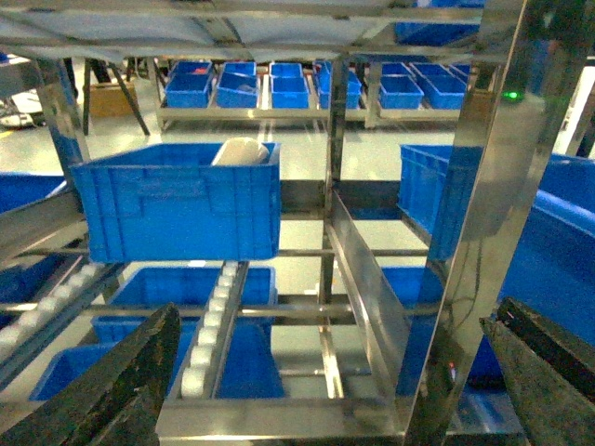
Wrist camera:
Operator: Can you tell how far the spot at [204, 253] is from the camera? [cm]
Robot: 62.0 cm
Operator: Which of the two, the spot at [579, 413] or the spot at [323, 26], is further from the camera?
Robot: The spot at [323, 26]
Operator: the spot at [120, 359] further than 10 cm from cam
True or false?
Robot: False
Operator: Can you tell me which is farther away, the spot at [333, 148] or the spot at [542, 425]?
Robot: The spot at [333, 148]
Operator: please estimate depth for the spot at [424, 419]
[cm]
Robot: 31.1 cm
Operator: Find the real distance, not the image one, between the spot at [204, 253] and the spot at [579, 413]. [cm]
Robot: 58.9 cm
